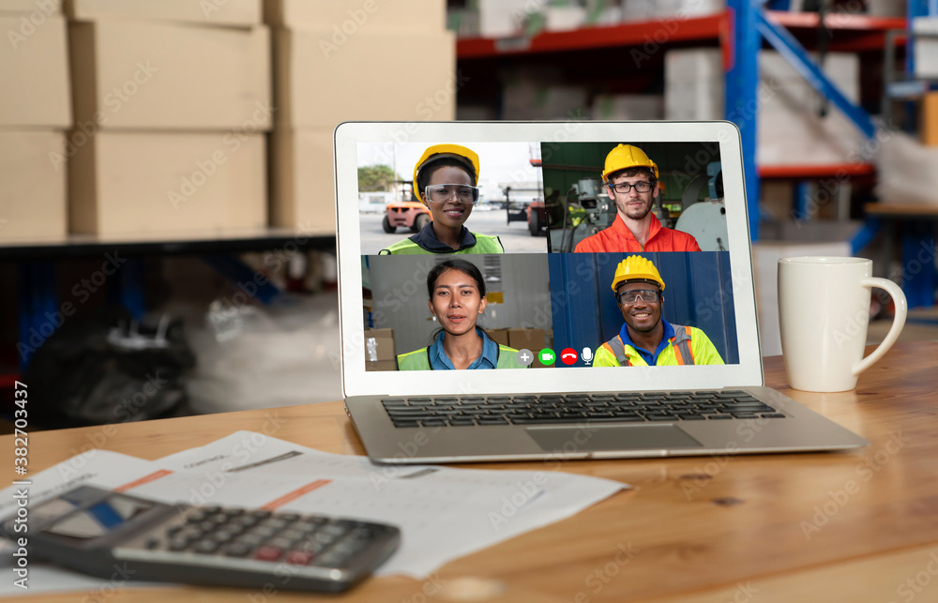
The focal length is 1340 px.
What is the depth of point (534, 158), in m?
0.963
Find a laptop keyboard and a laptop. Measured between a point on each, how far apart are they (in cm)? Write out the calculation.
Laptop keyboard: at (575, 410), depth ≈ 87.4 cm
Laptop: at (552, 301), depth ≈ 94.1 cm
Offset across the image ≈ 7.2 cm
Depth offset = 94.1 - 87.4 = 6.7 cm
Distance = √(offset across the image² + depth offset²) = √(7.2² + 6.7²) = 9.8 cm
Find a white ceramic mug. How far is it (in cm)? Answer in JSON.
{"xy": [830, 320], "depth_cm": 95.9}
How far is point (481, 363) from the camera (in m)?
0.931
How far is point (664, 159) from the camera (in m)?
0.971
